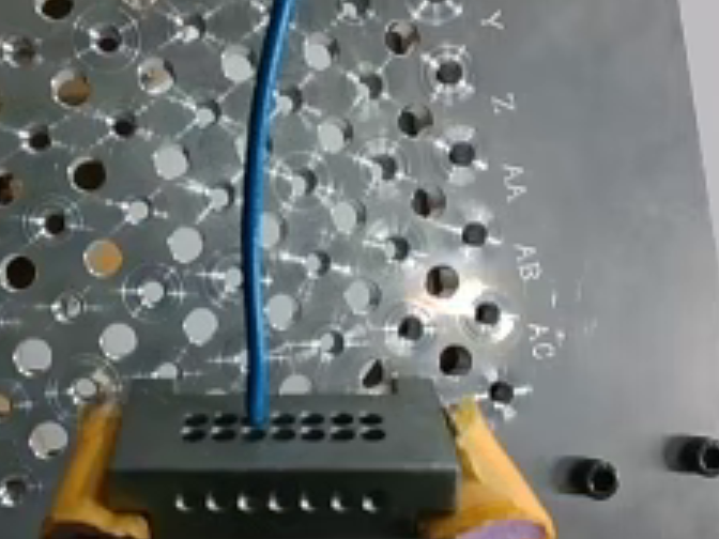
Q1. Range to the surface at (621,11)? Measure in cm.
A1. 25.1

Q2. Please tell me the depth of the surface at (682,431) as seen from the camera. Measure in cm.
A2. 25.4

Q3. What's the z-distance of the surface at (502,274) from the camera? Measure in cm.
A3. 24.4

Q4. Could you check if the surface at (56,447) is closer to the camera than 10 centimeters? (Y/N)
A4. N.

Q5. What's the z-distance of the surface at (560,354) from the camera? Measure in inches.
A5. 9.7

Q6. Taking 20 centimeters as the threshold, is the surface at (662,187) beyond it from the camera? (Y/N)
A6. Y.

